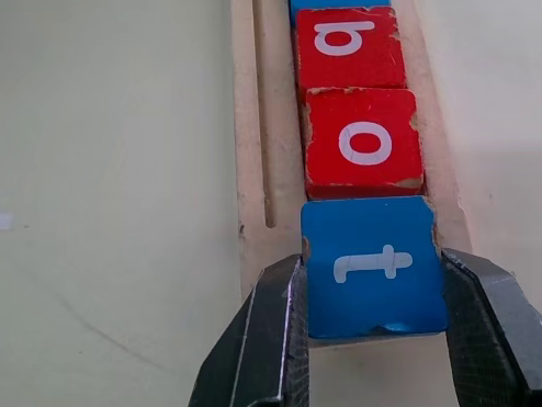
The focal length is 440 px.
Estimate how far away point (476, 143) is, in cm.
14.6
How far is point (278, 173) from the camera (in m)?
0.124
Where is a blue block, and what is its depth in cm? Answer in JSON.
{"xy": [369, 250], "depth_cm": 9.9}
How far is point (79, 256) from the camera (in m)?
0.129
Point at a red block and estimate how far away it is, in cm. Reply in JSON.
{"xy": [362, 137], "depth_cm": 11.4}
